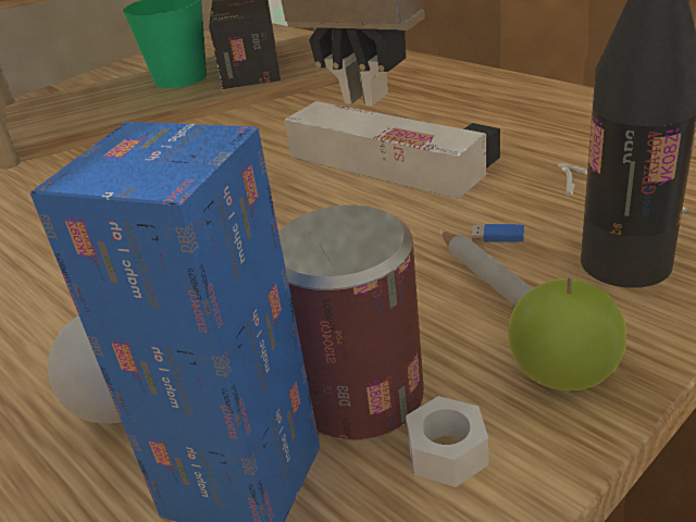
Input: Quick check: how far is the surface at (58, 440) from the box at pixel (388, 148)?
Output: 0.346 m.
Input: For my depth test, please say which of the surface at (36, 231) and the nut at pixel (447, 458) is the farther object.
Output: The surface at (36, 231).
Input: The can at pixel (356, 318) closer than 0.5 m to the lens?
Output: Yes.
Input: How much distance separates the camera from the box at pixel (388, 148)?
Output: 0.622 m.
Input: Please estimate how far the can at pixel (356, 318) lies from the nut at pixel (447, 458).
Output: 0.083 m.
